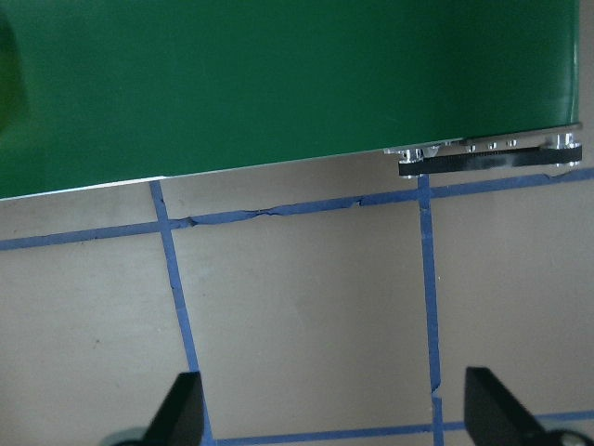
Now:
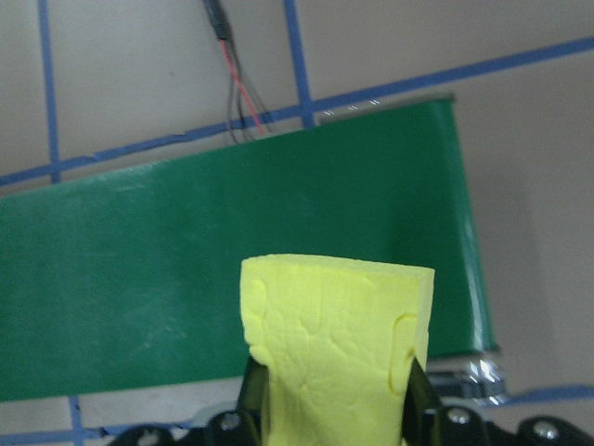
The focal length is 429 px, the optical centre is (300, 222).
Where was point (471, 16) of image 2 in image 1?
out of view
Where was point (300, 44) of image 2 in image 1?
out of view
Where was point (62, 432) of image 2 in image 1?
[148, 224]
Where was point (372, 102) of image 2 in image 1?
out of view
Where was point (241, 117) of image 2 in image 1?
out of view
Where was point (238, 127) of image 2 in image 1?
out of view
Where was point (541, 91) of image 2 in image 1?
out of view
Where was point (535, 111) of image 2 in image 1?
out of view
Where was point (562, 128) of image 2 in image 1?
out of view
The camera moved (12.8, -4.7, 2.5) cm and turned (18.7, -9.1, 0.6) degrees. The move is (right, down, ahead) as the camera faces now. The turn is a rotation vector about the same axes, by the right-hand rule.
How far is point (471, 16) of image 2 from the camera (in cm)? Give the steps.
In image 1: out of view, so can't triangulate
Depth ~ 31.9 cm
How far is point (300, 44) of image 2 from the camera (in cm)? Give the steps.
In image 1: out of view, so can't triangulate
Depth ~ 34.6 cm
